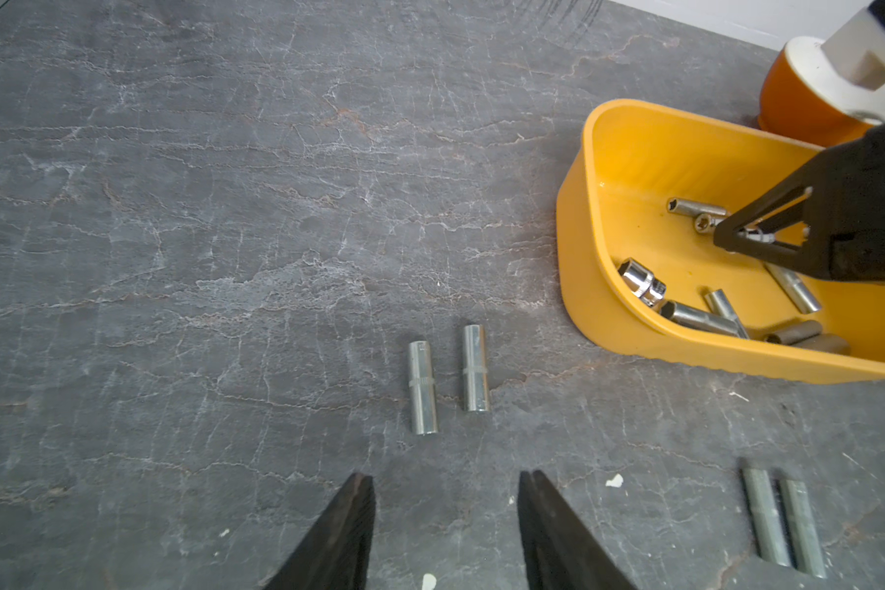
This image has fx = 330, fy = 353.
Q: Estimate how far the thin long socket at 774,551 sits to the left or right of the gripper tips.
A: It comes to 18.6 centimetres right.
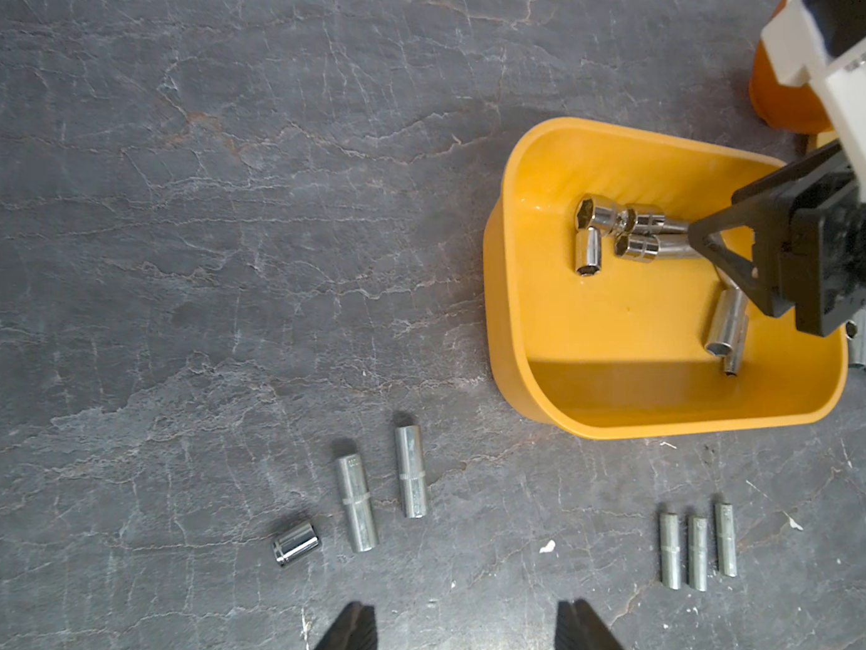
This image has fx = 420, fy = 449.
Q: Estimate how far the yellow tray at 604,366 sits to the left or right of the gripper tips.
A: It comes to 9.7 centimetres right.
